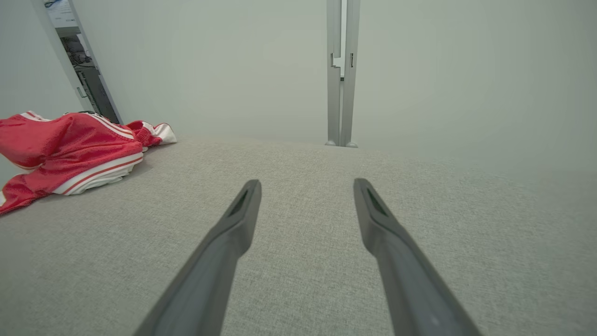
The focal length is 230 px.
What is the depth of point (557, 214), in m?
0.25
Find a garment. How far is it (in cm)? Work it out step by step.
Location: (70, 150)
Edge pixels: (71, 112), (91, 188)
Span in pixels = sqrt((91 - 71)^2 + (188 - 112)^2) = 79 px
True span: about 11.6 cm
Depth = focal length * true span / span in pixels = 230 * 11.6 / 79 = 33.8 cm
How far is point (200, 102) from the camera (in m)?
0.86
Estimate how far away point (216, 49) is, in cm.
73.7
